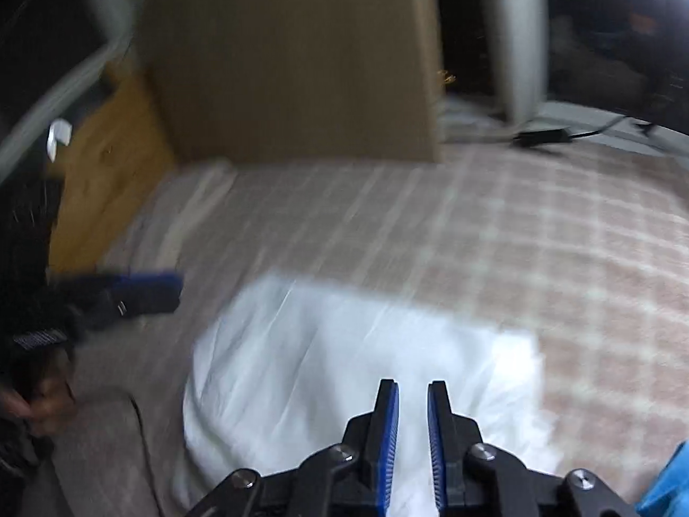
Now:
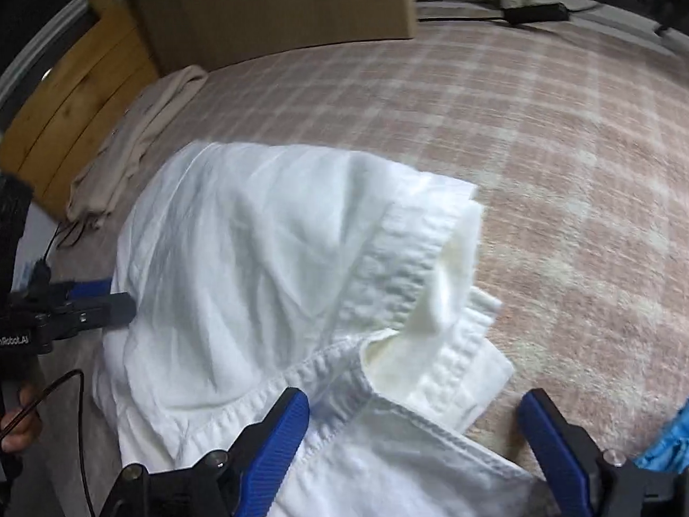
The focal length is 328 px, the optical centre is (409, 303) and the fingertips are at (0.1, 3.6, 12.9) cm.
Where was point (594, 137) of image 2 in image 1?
[599, 273]
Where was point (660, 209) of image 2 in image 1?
[649, 327]
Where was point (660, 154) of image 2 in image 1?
[649, 277]
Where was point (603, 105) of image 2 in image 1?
[604, 237]
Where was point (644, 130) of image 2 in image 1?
[637, 255]
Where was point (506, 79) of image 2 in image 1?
[529, 219]
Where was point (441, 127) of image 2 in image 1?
[486, 275]
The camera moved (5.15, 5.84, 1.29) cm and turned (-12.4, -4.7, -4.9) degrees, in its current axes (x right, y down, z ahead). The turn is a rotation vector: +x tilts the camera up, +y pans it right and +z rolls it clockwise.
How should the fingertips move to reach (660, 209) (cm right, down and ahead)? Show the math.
Match in image 1: (649, 327)
Lens distortion: too large to triangulate
Depth by eye ≈ 14.7 cm
Right of the camera ≈ 15.0 cm
Down from the camera ≈ -5.6 cm
Offset = (right, down, depth) - fingertips = (15.0, -5.6, 14.7) - (0.1, 3.6, 12.9) = (14.9, -9.2, 1.8) cm
Is that point where the fingertips would close? no
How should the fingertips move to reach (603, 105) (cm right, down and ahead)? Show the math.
Match in image 1: (604, 237)
Lens distortion: too large to triangulate
Depth by eye ≈ 18.4 cm
Right of the camera ≈ 14.8 cm
Down from the camera ≈ -15.1 cm
Offset = (right, down, depth) - fingertips = (14.8, -15.1, 18.4) - (0.1, 3.6, 12.9) = (14.7, -18.7, 5.5) cm
Is that point where the fingertips would close? no
